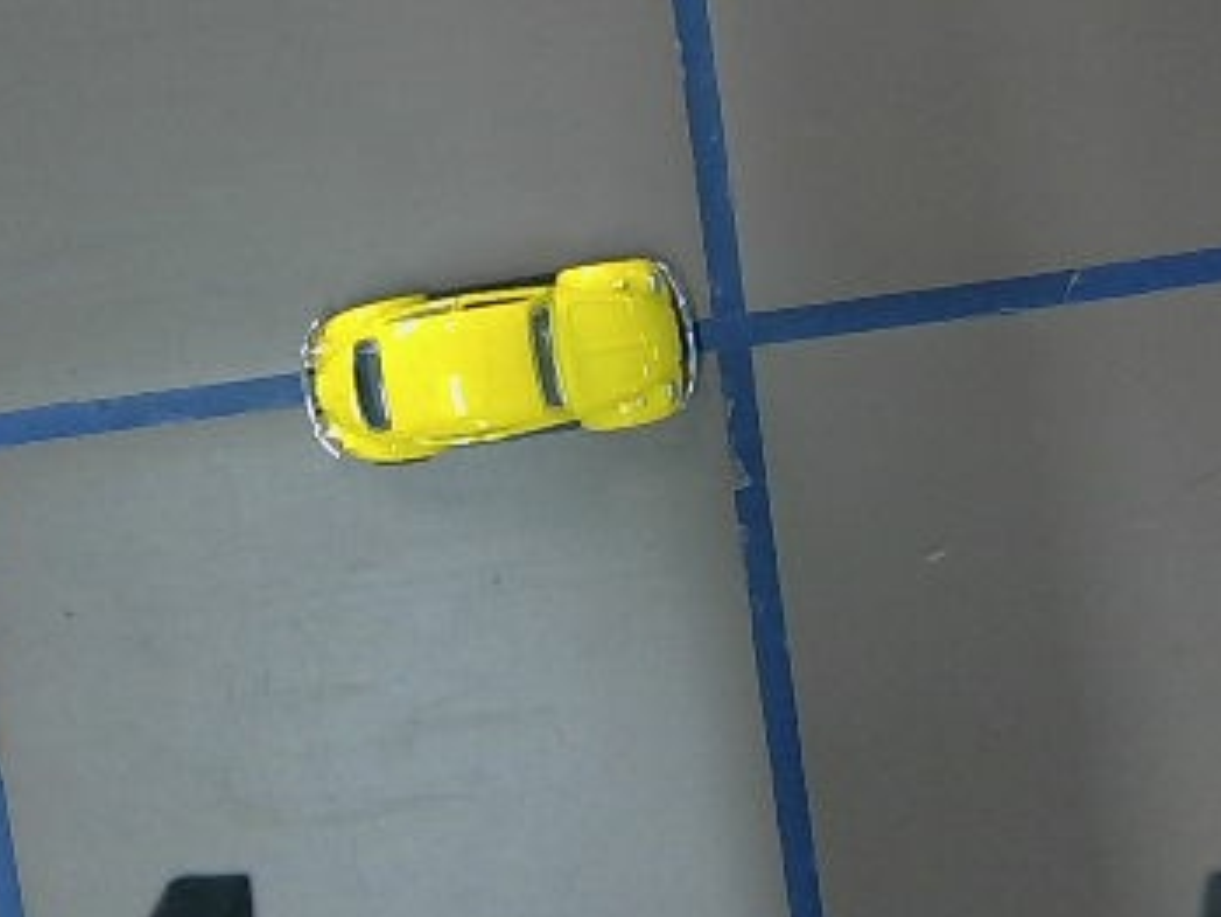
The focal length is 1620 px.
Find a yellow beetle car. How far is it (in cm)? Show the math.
Location: (593, 348)
Opposite edges: (305, 392), (696, 332)
Size in the image = √((696 - 305)² + (392 - 332)²) = 396 px
Actual size ≈ 11.4 cm
Distance = focal length × actual size / size in the image = 1620 × 11.4 / 396 = 46.6 cm
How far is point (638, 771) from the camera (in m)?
0.486
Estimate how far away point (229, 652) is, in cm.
48.9
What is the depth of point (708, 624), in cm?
48.4
